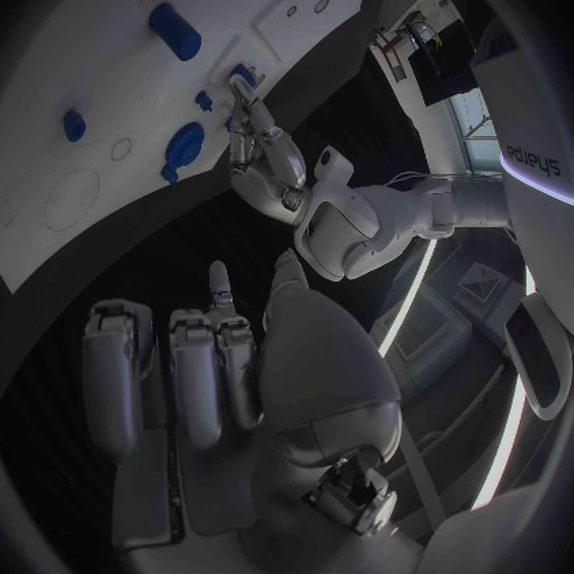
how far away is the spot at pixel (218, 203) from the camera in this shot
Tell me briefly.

The spot at pixel (218, 203) sits about 69.8 cm away.

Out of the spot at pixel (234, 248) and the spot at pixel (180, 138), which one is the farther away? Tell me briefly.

The spot at pixel (234, 248) is deeper.

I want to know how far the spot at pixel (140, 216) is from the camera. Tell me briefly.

23.7 cm from the camera.

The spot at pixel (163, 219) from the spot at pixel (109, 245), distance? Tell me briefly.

Close to 15.1 cm.

